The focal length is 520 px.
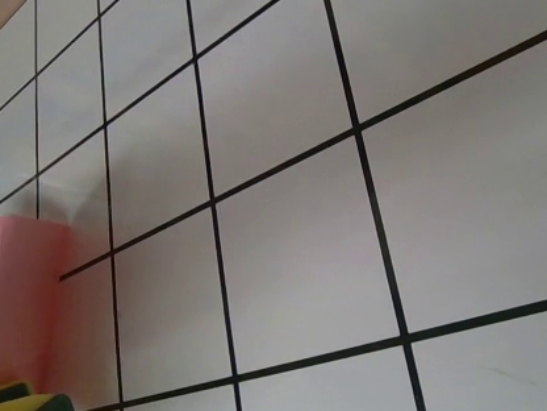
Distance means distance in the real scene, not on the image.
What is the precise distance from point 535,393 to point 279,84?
195 millimetres

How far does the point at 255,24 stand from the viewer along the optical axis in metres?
0.310

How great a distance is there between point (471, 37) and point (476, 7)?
0.045 feet

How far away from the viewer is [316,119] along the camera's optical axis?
0.267m

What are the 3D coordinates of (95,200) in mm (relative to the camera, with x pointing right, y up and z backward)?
(-129, 3, -387)

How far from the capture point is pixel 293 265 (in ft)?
0.845

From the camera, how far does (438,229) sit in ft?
0.697

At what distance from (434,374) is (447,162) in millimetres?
87

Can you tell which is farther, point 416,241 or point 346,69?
point 346,69

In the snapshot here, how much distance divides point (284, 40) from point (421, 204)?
129mm

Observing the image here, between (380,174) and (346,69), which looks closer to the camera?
(380,174)

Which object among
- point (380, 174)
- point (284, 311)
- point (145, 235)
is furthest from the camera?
point (145, 235)

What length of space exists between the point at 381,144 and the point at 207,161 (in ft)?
0.389

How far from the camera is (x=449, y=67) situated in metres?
0.224

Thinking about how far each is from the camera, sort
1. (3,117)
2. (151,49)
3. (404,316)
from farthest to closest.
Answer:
(3,117) → (151,49) → (404,316)

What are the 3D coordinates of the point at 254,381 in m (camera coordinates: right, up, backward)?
(-0.009, -0.089, -0.260)

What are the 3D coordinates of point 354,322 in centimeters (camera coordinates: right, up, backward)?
(3.6, -5.2, -23.0)

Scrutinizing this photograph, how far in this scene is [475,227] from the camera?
0.665 ft

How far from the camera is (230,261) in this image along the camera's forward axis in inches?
11.28

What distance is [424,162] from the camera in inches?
8.78

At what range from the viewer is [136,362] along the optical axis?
32.3 cm

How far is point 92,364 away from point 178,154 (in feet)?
0.500

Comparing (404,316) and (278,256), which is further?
(278,256)
